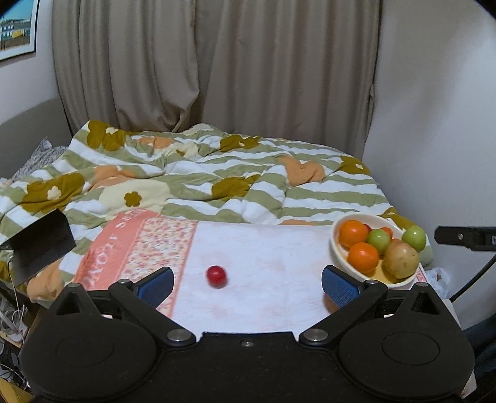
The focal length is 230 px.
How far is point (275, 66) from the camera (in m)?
1.197
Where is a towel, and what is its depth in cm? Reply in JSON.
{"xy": [263, 248], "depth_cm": 42.6}
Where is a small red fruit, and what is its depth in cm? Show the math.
Position in the image: (216, 276)
Endpoints: (213, 265), (220, 288)
Size in pixels = √((220 − 213)² + (288 − 265)²) = 24 px
True size ≈ 3.7 cm
Depth = focal length × true size / size in pixels = 230 × 3.7 / 24 = 35.5 cm
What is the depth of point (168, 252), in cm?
40.0
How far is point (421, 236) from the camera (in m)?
0.357
